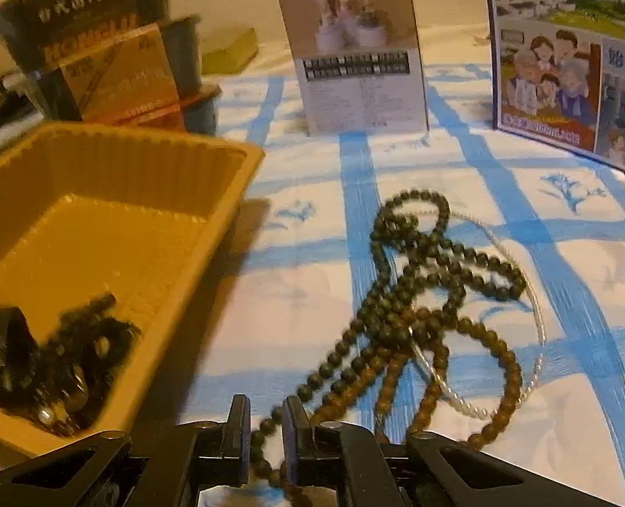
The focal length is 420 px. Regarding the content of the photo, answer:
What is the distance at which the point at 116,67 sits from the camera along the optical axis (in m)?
0.354

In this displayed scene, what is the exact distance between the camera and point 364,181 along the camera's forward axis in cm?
35.8

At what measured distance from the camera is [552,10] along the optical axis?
11.82 inches

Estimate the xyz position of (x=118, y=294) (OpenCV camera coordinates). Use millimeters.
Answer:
(-133, 27, 270)

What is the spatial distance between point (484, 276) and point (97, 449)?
0.746ft

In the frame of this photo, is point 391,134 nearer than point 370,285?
No

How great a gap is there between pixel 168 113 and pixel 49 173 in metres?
0.135

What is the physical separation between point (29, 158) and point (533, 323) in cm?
38.9

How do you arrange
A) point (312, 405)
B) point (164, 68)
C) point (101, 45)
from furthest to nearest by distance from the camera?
point (164, 68)
point (101, 45)
point (312, 405)

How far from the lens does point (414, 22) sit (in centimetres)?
36.7

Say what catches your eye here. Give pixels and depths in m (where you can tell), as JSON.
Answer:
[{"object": "tray", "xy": [84, 229], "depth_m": 0.317}, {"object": "thin white pearl strand", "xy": [540, 329]}]

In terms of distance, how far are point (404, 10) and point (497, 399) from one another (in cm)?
35.7

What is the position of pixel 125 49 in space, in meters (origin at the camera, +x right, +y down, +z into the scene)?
(-0.171, -0.203, 0.346)

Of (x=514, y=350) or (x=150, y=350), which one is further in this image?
(x=514, y=350)

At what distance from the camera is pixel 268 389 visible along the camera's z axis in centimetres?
20.0

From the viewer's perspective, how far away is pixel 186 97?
1.370ft

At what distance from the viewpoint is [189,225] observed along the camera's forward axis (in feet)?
1.110

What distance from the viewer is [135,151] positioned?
0.329 m
